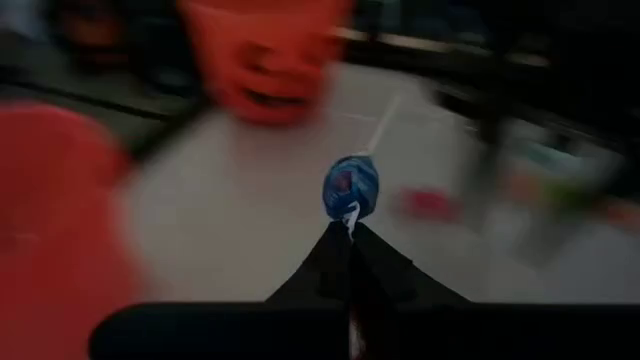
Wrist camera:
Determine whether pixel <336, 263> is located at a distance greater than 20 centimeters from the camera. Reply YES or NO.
NO.
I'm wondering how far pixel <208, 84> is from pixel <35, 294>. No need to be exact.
I get 36 centimeters.
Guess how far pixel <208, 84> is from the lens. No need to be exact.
Maybe 45 centimeters.
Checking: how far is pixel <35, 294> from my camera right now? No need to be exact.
Depth: 15 centimeters.
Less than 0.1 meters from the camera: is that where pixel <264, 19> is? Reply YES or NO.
NO.
